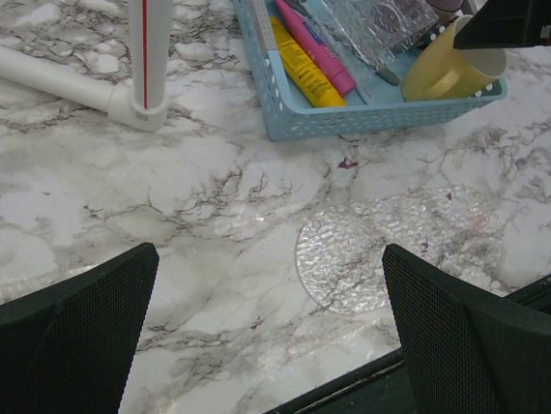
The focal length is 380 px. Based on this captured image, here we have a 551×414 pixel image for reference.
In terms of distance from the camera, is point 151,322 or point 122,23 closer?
point 151,322

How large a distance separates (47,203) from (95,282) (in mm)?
264

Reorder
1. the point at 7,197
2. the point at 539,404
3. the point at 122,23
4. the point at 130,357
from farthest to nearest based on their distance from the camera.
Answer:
the point at 122,23 > the point at 7,197 > the point at 130,357 > the point at 539,404

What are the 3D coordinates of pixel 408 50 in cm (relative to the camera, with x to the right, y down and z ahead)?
(18.3, -21.5, 51.1)

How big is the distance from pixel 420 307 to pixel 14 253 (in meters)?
0.322

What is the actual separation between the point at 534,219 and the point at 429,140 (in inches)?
7.63

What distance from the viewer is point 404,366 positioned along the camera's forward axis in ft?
1.305

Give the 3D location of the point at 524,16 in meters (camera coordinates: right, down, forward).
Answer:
(0.211, -0.161, 0.310)

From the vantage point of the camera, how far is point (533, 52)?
61.6 cm

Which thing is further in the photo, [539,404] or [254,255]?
[254,255]

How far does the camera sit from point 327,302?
0.386 meters

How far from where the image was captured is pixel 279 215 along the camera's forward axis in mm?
393

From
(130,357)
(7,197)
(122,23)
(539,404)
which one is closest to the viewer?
(539,404)

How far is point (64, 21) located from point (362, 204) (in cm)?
35.8

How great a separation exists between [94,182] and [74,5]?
186mm

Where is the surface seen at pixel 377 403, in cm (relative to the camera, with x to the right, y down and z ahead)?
(10.3, 19.8, 37.7)

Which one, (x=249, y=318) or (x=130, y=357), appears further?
(x=249, y=318)

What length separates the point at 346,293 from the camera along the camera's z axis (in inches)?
15.55

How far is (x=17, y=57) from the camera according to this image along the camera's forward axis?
0.323 m

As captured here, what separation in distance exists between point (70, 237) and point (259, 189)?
178 millimetres

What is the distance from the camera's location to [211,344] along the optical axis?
1.116ft

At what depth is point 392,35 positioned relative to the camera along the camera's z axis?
444 millimetres

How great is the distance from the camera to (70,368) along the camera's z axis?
9.3 centimetres
